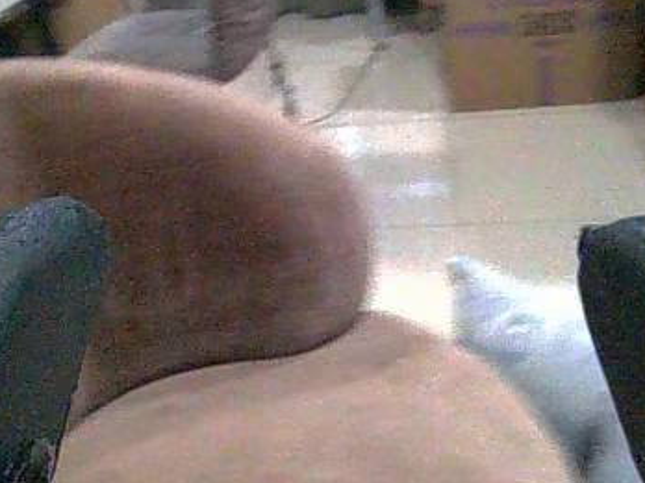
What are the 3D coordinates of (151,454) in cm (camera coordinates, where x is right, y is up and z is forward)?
(-15.5, -19.0, 68.9)

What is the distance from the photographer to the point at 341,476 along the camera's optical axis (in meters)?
0.633

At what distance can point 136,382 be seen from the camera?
78.2 centimetres

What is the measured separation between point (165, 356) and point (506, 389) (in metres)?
0.340

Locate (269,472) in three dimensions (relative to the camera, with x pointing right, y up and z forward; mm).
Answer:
(-45, -192, 645)

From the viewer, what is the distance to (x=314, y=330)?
0.797 m

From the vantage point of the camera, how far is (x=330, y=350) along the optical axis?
80.2cm

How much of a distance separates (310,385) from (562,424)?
0.795 ft

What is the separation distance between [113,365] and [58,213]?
2.328 ft

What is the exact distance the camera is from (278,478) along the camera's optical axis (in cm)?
63.7

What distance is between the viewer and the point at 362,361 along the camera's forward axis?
77.9 cm

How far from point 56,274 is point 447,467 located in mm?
595

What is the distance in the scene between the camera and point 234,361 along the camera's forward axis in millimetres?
802

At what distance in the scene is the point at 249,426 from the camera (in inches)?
27.45

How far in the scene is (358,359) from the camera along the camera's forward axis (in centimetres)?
77.9

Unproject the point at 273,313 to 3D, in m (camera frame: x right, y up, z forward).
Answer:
(-0.051, -0.072, 0.778)

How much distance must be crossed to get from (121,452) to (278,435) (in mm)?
149
